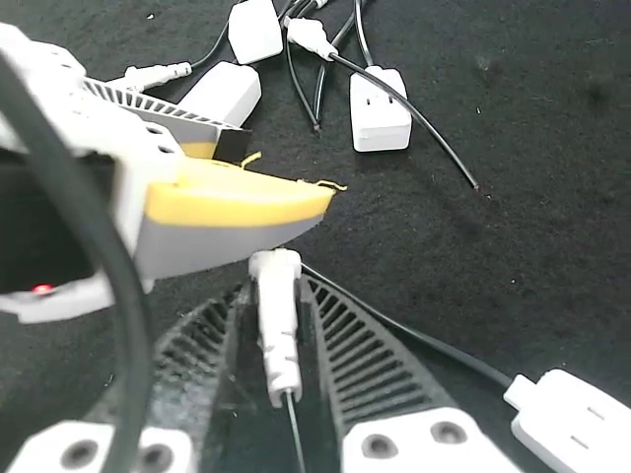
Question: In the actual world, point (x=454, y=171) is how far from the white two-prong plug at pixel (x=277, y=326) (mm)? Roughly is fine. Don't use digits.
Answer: one hundred fifty-three millimetres

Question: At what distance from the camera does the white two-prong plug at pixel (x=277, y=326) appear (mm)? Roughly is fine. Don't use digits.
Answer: one hundred sixteen millimetres

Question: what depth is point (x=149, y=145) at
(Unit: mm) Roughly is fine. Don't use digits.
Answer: ninety-six millimetres

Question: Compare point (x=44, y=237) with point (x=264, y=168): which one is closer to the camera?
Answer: point (x=44, y=237)

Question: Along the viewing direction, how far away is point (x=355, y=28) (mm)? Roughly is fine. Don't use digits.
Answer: two hundred ninety-eight millimetres

